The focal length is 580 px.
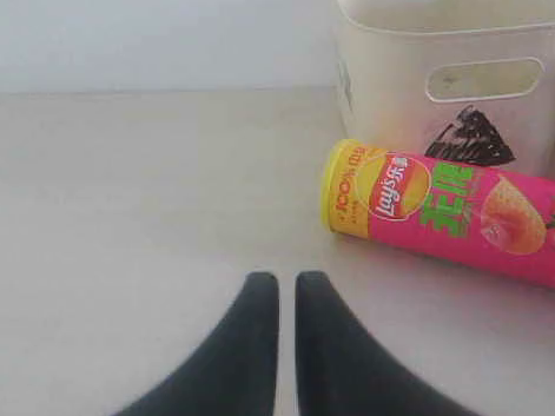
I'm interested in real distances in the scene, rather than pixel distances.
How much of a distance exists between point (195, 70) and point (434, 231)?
1.360 feet

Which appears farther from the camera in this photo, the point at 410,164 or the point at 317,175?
the point at 317,175

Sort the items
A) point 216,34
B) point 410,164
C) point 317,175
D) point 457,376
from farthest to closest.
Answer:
point 216,34 → point 317,175 → point 410,164 → point 457,376

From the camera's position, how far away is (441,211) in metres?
0.379

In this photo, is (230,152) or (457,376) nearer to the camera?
(457,376)

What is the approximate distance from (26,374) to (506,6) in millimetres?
515

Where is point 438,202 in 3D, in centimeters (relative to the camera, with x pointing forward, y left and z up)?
(37.9, -10.6, 0.4)

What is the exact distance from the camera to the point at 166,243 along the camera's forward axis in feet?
1.508

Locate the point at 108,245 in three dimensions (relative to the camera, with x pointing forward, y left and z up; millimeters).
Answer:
(464, 133, -29)

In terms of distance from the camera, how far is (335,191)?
0.412m

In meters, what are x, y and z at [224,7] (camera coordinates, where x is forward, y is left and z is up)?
(0.648, 0.060, 0.226)

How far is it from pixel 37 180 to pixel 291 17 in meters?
0.321

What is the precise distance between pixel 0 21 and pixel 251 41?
29.6 cm

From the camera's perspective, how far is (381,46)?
16.00 inches

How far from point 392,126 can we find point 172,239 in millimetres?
195

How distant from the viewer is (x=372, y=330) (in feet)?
1.209

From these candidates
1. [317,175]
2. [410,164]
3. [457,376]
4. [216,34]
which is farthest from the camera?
[216,34]

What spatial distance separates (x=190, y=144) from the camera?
0.595 m

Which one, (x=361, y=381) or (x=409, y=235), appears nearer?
(x=361, y=381)

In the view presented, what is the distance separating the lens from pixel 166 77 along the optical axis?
2.321ft

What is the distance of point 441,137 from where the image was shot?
1.445ft

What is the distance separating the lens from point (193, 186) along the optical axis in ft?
1.731

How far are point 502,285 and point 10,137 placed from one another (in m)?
0.522
